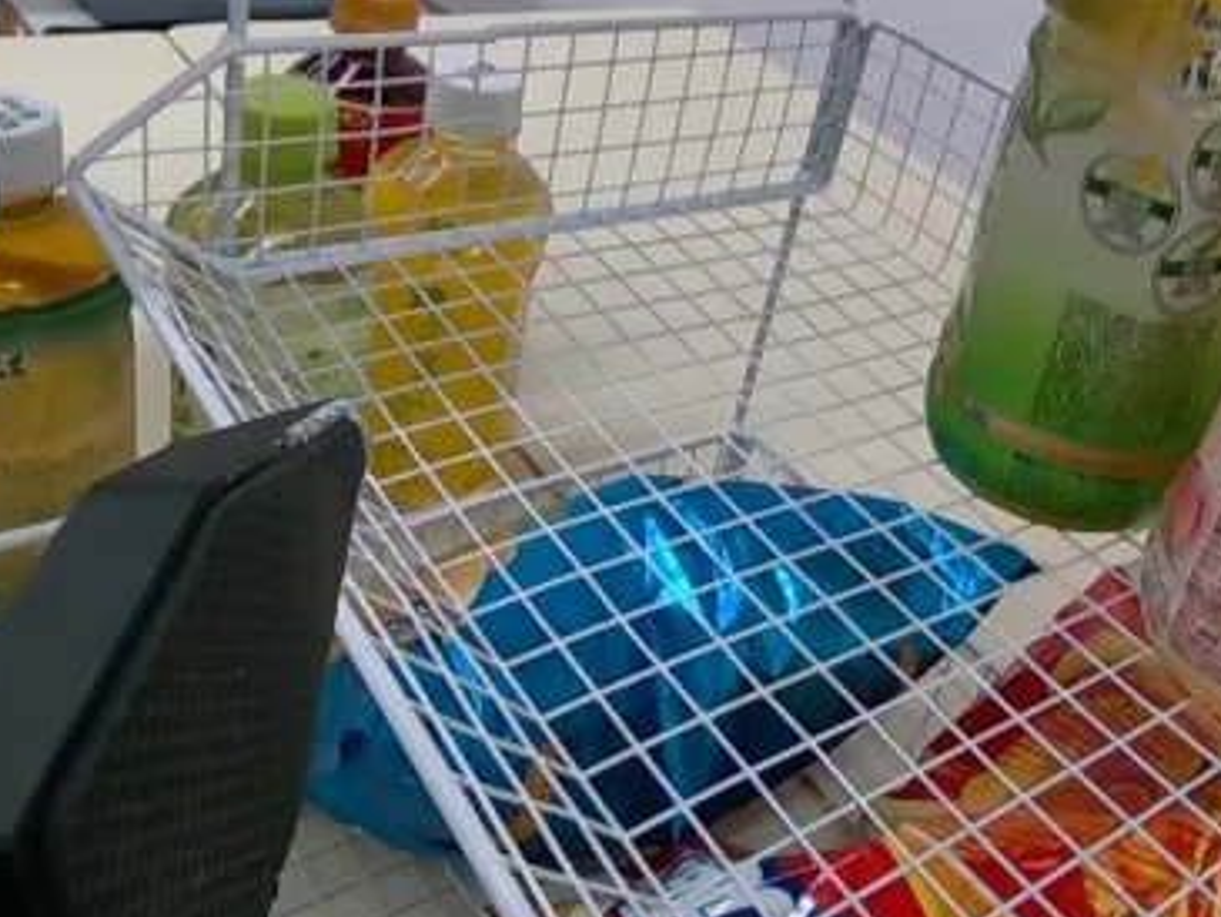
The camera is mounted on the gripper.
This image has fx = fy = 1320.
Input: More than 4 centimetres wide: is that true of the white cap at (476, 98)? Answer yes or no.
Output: no
